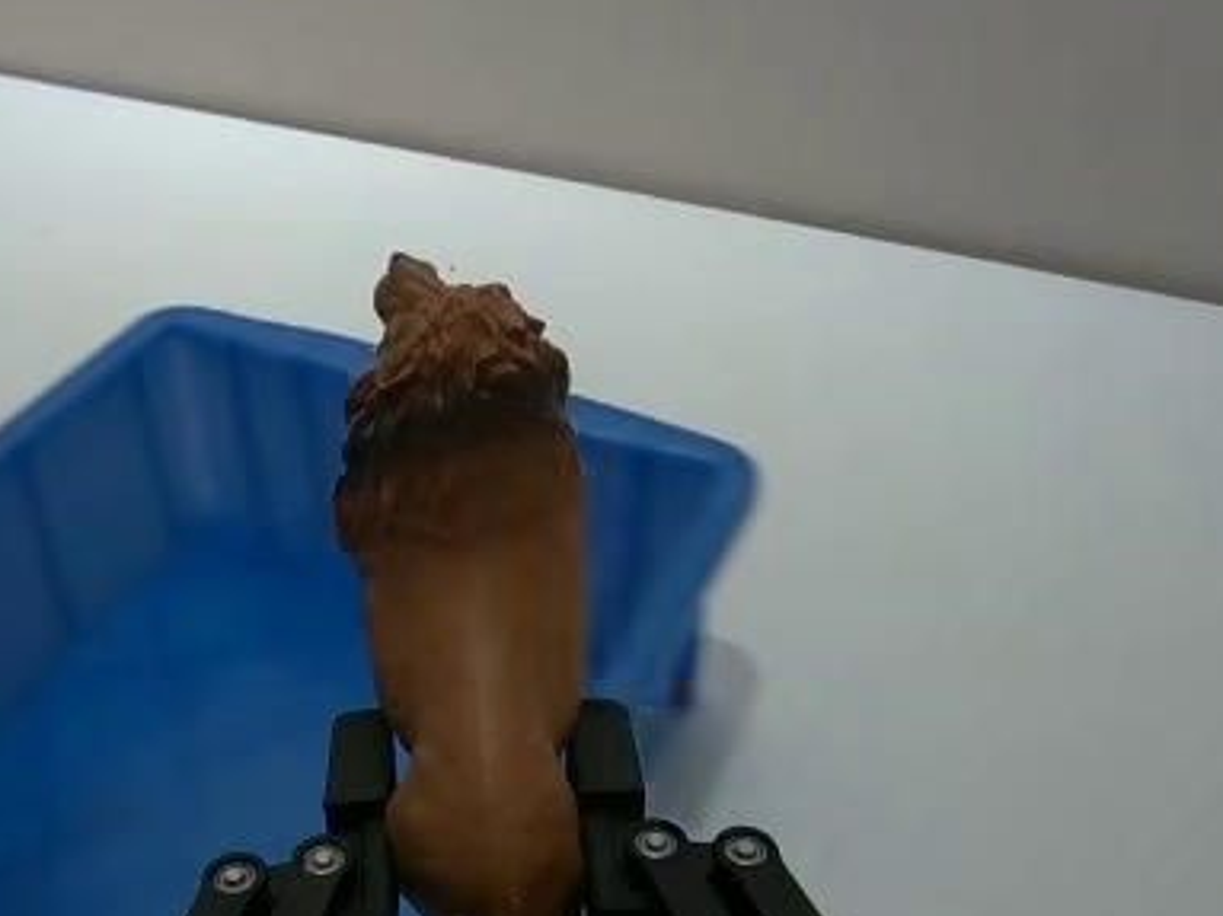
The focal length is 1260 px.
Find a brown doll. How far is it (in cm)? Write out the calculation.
Pixel: (458, 525)
Opposite edges: (368, 627), (589, 627)
Size in pixels = 589 - 368 = 221 px
True size: about 2.8 cm
Distance from the camera = focal length * true size / size in pixels = 1260 * 2.8 / 221 = 16.0 cm
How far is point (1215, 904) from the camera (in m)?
0.28
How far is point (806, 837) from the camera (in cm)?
29.7
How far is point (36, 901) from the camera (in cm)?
28.6
